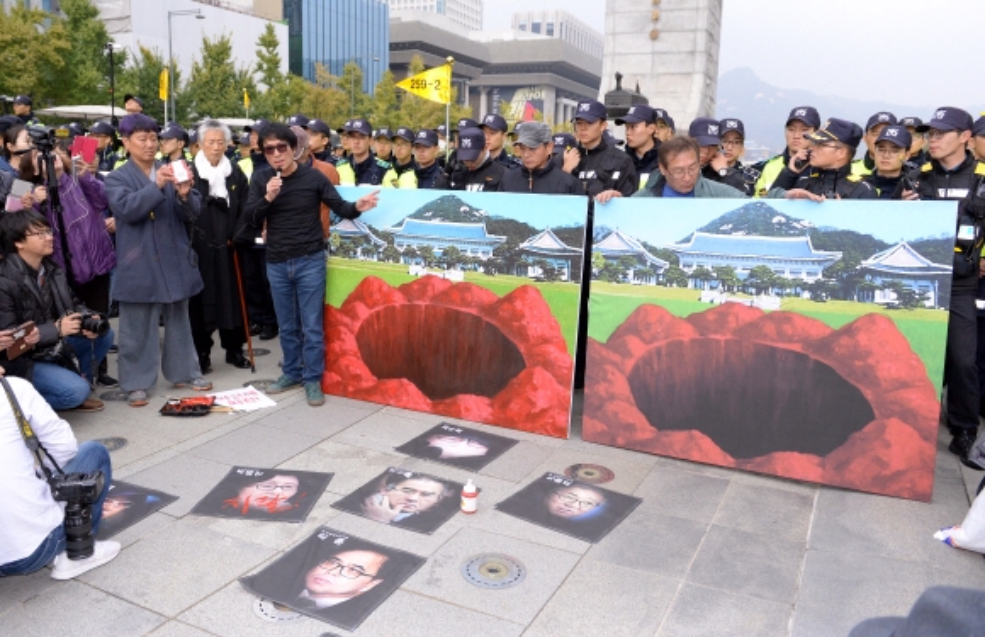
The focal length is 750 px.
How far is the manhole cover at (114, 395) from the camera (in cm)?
589.5
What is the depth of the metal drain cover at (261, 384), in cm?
624.6
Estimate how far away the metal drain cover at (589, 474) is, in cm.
445.7
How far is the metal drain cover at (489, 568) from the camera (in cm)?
335.9
